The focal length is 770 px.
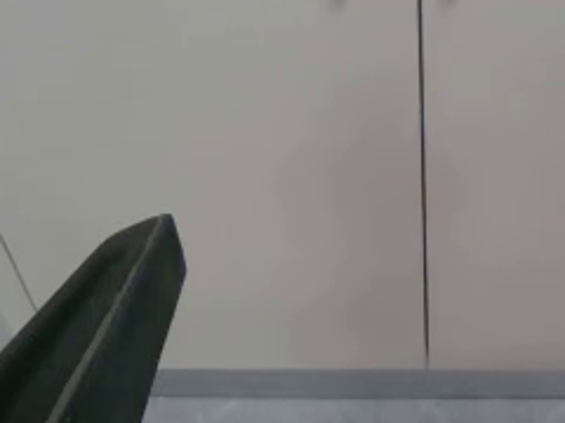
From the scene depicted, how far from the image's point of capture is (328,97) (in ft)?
2.12

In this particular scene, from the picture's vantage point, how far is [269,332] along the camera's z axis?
32.96 inches

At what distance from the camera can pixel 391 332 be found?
0.81m

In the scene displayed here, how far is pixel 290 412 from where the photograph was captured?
964 mm

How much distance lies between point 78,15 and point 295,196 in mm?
230

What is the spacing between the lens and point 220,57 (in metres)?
0.64

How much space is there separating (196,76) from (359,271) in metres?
0.25

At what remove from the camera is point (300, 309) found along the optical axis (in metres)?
0.81

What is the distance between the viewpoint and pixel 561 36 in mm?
579

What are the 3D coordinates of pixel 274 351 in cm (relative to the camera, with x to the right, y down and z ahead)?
(-0.6, 15.6, 85.5)

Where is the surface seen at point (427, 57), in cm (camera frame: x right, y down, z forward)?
(11.7, -12.2, 61.1)

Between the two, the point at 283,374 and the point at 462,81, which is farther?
the point at 283,374

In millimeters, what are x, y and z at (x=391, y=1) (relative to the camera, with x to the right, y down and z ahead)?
(85, -158, 587)

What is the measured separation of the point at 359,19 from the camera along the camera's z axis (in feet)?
1.97

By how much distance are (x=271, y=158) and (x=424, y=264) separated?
0.18m

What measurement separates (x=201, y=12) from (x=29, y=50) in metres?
0.15

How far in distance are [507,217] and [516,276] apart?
0.08 m

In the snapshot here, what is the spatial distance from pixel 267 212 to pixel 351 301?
0.454 feet

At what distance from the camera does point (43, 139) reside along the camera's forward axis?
72.0 cm
